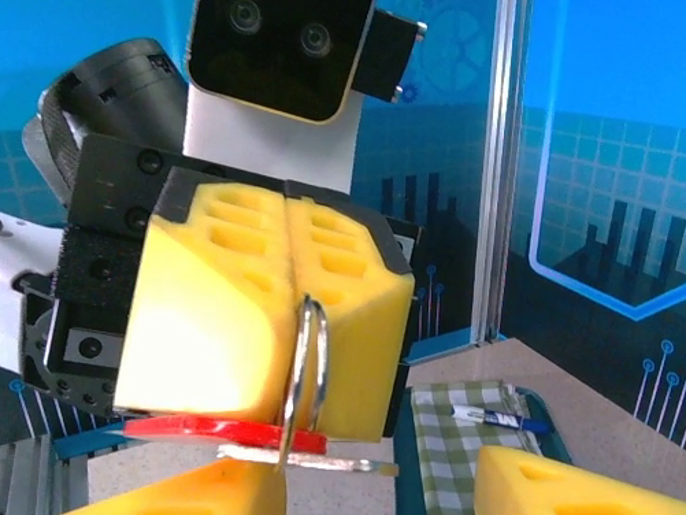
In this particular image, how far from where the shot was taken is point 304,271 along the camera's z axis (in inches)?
3.65

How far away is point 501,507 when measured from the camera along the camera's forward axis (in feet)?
0.24

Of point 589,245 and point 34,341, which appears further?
point 589,245

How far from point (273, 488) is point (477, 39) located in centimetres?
85.5

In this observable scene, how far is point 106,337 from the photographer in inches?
5.97

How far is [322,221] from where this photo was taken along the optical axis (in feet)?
0.41

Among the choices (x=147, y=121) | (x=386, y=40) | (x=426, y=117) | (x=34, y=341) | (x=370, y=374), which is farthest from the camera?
(x=426, y=117)

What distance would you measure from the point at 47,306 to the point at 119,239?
125 mm

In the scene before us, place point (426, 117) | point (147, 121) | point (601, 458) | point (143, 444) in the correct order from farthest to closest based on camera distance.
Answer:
point (426, 117) → point (143, 444) → point (601, 458) → point (147, 121)

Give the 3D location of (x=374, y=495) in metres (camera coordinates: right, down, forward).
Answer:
(0.037, 0.281, 0.622)

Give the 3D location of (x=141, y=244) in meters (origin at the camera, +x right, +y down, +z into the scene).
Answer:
(-0.054, -0.003, 0.147)

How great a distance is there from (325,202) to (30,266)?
191 millimetres

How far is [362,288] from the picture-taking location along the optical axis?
0.305 ft

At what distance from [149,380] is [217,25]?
9.5 centimetres

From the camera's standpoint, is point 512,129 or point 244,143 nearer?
point 244,143

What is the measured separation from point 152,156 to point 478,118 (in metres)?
0.80

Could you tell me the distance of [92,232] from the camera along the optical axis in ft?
0.47

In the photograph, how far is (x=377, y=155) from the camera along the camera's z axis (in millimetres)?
816

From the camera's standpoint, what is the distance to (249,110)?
0.16 metres

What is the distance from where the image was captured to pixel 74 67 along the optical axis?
20.4cm

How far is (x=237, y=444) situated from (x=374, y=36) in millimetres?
113

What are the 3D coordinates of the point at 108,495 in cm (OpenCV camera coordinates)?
(-27.6, 28.1, 63.6)

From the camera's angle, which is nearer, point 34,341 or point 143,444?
point 34,341
